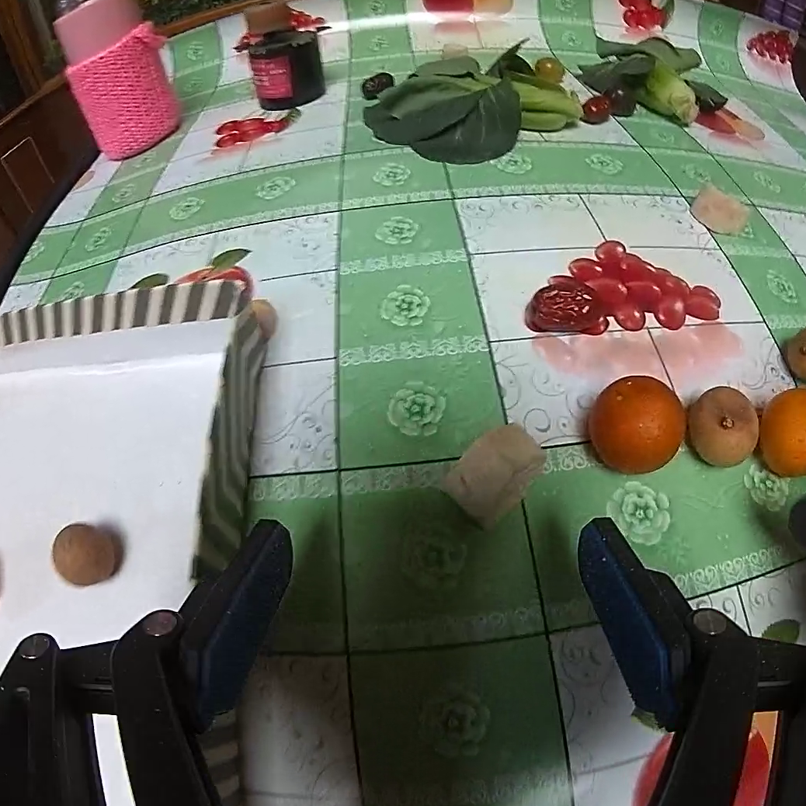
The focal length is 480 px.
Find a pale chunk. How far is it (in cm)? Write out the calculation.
Position in the image: (493, 470)
Endpoints: (461, 508), (531, 436)
Size in the image = √((531 - 461)² + (508 - 436)²) = 100 px
True size ≈ 2.9 cm
Distance = focal length · true size / size in the image = 480 · 2.9 / 100 = 13.9 cm
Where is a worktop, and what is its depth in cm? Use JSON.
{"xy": [427, 264], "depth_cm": 20.5}
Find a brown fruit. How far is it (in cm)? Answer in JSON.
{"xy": [85, 553], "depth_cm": 11.9}
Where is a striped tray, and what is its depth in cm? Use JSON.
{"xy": [229, 419], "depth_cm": 13.9}
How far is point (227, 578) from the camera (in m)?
0.09
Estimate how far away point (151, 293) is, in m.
0.16
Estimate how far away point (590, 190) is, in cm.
23.4
